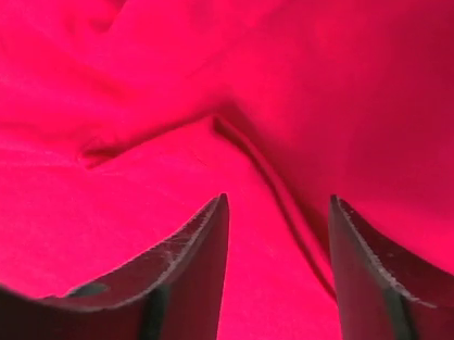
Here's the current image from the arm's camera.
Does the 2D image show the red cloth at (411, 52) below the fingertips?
no

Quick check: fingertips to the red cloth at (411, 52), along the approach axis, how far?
2.5 cm

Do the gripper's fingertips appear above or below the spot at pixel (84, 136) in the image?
below

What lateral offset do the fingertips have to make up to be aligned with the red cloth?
right 4.1 cm

